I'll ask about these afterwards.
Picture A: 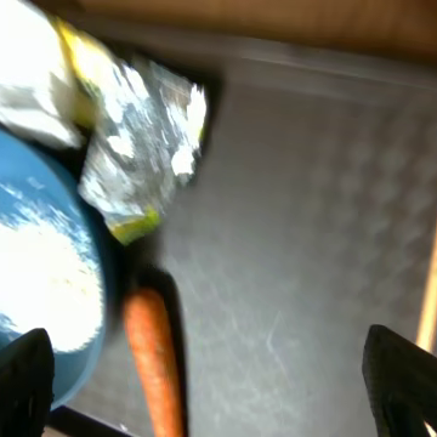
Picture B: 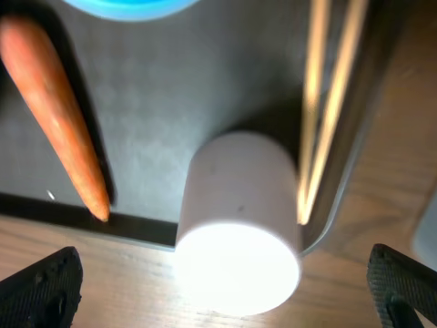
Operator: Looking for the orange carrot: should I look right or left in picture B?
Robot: Left
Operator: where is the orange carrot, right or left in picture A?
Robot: Left
